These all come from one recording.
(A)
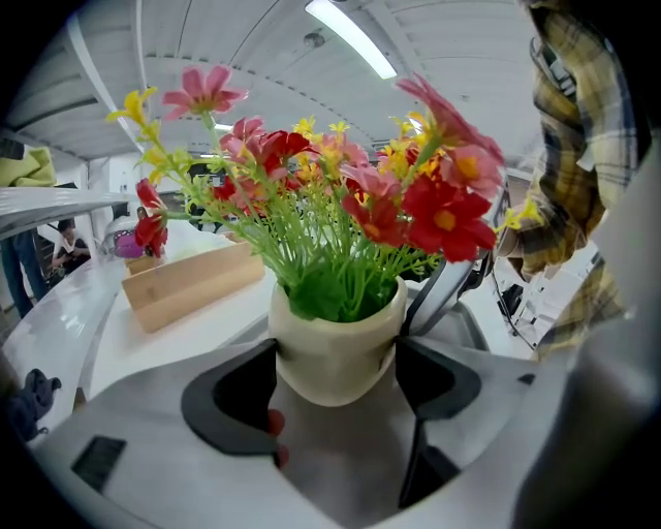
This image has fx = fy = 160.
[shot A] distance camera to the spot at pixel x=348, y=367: 9.3 centimeters
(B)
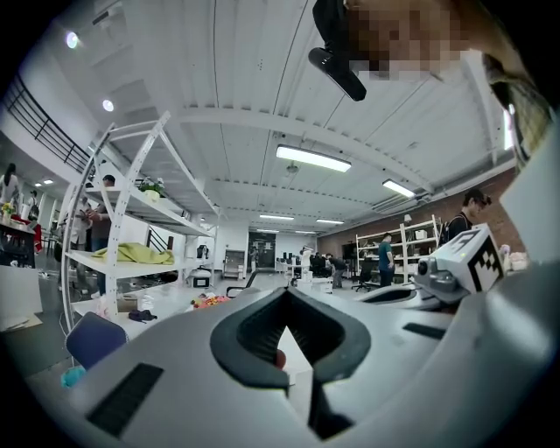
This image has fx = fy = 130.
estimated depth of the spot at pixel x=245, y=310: 6.9 centimeters
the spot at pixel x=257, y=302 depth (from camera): 8.0 centimeters
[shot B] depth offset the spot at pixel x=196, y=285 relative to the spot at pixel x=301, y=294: 111.6 centimeters
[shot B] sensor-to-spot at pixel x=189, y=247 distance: 153.2 centimeters
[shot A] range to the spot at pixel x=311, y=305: 9.5 centimeters
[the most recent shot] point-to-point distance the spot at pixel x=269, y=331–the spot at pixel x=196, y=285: 154.5 centimeters
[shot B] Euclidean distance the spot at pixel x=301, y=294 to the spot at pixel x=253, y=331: 4.3 centimeters
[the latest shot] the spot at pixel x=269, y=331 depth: 7.8 centimeters
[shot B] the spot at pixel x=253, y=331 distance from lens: 6.3 centimeters
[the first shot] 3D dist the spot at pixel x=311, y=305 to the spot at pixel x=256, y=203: 7.0 centimeters
